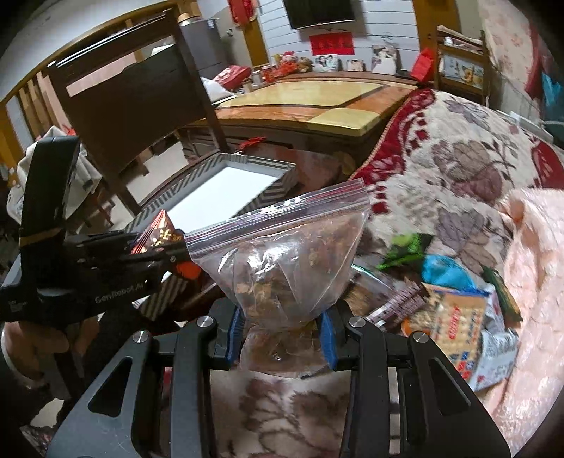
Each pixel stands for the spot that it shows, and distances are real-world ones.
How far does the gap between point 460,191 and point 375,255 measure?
0.254m

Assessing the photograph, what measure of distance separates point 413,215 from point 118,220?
176.2 cm

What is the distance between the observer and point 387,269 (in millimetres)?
230

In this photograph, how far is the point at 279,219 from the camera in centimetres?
9.0

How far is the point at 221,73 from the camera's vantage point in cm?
134.9

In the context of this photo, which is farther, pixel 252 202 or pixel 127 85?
pixel 127 85

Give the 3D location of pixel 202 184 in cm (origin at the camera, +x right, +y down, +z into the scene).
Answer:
(-17.2, -10.2, 45.5)

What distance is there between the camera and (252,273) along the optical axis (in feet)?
0.280

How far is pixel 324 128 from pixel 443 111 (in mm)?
324

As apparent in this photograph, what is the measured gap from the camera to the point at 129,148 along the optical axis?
41.0 centimetres

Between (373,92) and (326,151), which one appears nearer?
(326,151)

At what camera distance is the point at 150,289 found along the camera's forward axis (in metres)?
0.109

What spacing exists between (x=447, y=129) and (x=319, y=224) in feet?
1.490

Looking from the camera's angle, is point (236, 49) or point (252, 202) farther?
point (236, 49)

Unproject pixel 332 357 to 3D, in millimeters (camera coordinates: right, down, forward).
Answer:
(19, 46, 67)

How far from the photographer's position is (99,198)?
1269mm

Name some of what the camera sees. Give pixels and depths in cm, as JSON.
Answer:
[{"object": "box", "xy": [226, 190], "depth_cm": 41.2}, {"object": "dark wooden chair", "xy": [134, 102], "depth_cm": 37.0}, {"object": "flowered blanket", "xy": [458, 155], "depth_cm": 29.7}, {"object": "red packet", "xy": [159, 233], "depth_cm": 16.8}]

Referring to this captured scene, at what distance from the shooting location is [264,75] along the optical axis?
1.338m
